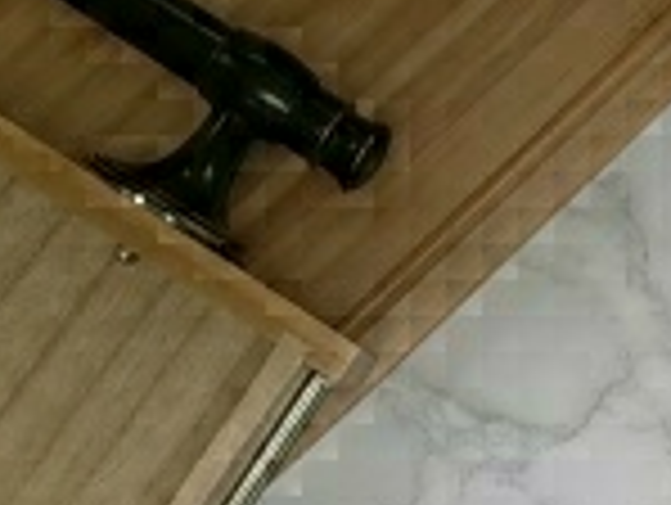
estimated depth of the spot at pixel (x=452, y=268) = 480 mm
camera range to the spot at pixel (x=668, y=92) = 479 mm
the spot at pixel (x=42, y=6) camera depth = 495 mm
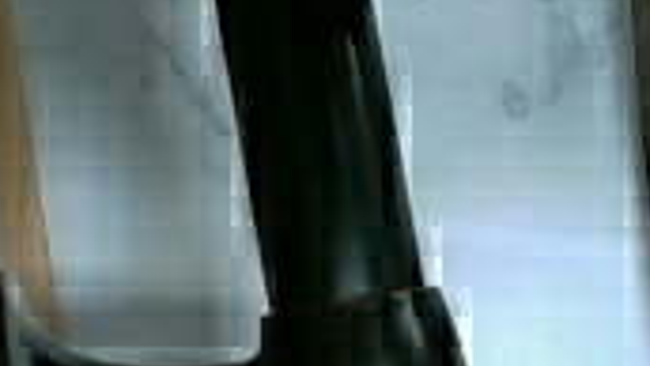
estimated depth of the spot at pixel (x=621, y=122) = 238 mm
camera range to the spot at pixel (x=557, y=111) = 237 mm
the spot at pixel (x=493, y=262) camera depth = 231 mm
